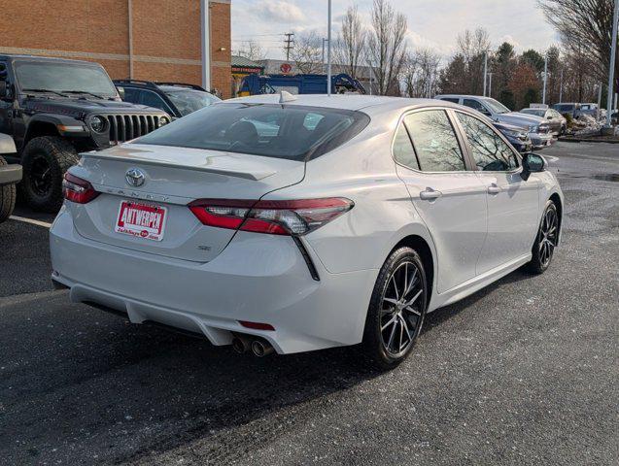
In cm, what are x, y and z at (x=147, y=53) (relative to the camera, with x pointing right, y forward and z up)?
(-919, 3753, 1016)

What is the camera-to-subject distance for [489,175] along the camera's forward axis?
4840mm

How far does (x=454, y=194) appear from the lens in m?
4.26

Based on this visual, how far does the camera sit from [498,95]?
238 ft

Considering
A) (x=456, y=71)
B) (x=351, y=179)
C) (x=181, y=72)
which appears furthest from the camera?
(x=456, y=71)

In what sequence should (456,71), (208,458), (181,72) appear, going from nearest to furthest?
(208,458)
(181,72)
(456,71)

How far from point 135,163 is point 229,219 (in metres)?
0.70

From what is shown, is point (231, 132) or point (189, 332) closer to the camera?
point (189, 332)

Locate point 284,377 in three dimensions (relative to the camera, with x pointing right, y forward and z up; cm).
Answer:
(-14, 374, -81)

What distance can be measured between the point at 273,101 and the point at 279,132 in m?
0.69

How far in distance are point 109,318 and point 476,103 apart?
19.1m

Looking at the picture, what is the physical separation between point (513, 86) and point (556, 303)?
251 feet

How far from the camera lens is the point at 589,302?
5305mm

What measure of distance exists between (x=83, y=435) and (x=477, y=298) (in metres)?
3.36

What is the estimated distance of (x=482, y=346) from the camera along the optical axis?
4297 millimetres

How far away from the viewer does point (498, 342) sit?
438 cm

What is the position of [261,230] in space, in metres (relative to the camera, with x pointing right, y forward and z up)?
(-0.22, 3.08, 0.01)

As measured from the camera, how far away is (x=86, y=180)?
144 inches

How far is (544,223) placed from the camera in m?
5.97

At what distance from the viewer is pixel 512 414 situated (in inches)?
132

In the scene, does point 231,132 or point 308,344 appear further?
point 231,132

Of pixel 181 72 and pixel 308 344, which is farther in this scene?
pixel 181 72

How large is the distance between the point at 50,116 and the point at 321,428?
673 centimetres
